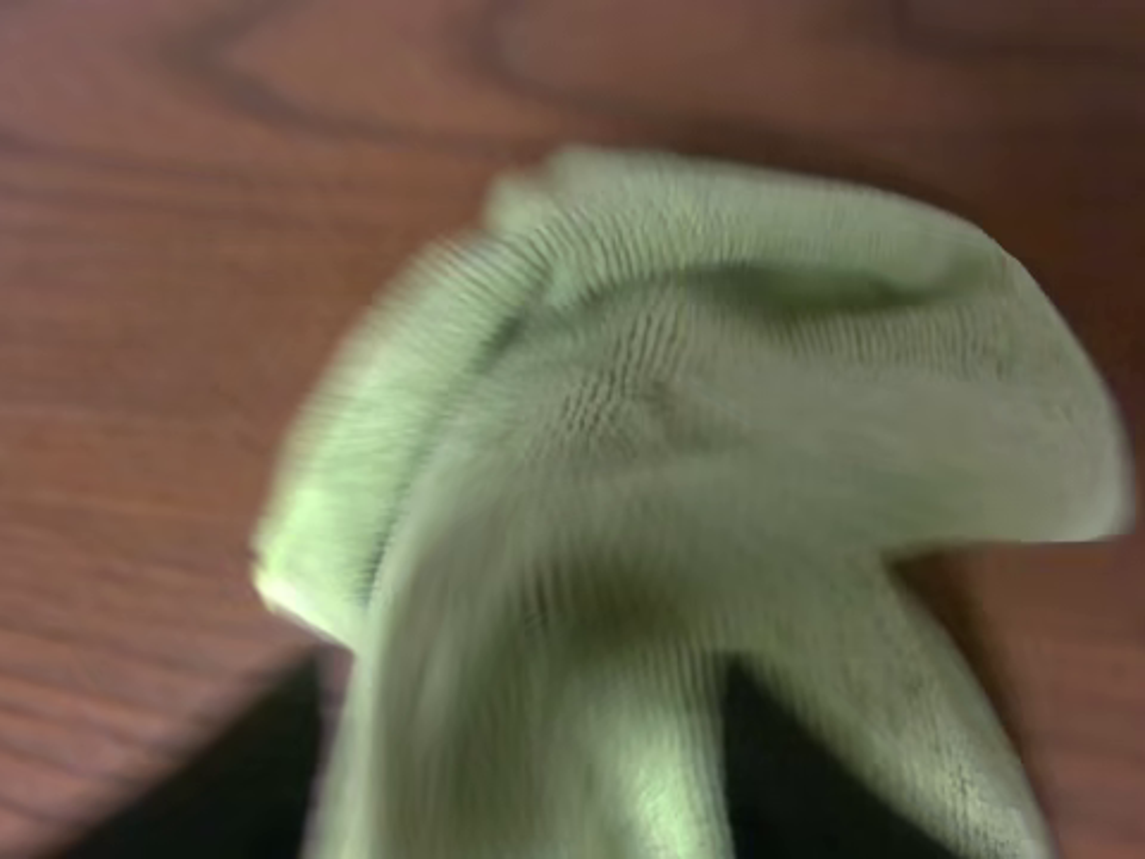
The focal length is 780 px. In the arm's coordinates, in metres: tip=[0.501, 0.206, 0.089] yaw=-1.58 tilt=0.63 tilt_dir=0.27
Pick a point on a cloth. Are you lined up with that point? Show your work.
Cloth: pixel (723, 385)
Spot straight below the gripper: (595, 637)
Gap right in the picture ≈ 0.031 m
Gap up in the picture ≈ 0.059 m
Picture right, in the arm's axes = (cos(yaw), sin(yaw)) = (cos(-1.58), sin(-1.58)) = (-0.009, -1.000)
Picture up, in the arm's axes = (-sin(yaw), cos(yaw)) = (1.000, -0.009)
Move = gap right * picture right + gap up * picture up = 0.031 * (-0.009, -1.000) + 0.059 * (1.000, -0.009) = (0.059, -0.032) m
New position = tip + move = (0.501, 0.206) + (0.059, -0.032) = (0.560, 0.174) m
Length of the move = sqrt(0.059^2 + (-0.032)^2) = 0.067 m
Lined up (within 0.02 m)? 0.067 >= 0.02, so no
